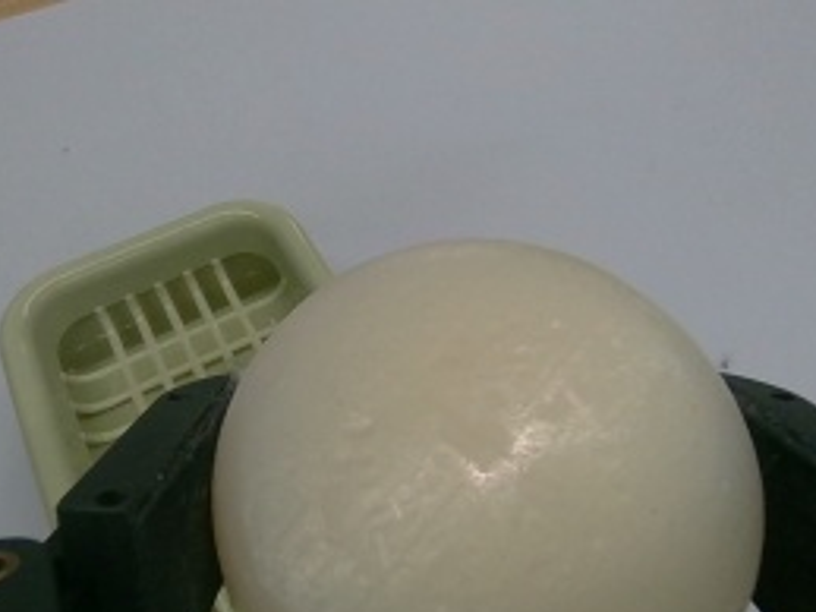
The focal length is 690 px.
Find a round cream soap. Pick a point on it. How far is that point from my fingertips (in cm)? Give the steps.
Where the fingertips would meet: at (455, 424), depth: about 11.4 cm
Round cream soap: at (486, 496), depth: about 6.8 cm
Forward = object depth - fingertip depth = 6.8 - 11.4 = -4.6 cm
Right of the fingertips: about -0.1 cm
Down from the fingertips: about 0.4 cm
Total distance = sqrt(forward^2 + right^2 + down^2) = sqrt((-4.6)^2 + (-0.1)^2 + 0.4^2) = 4.6 cm
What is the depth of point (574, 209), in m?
0.24
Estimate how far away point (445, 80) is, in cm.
26.8
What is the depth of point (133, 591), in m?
0.07
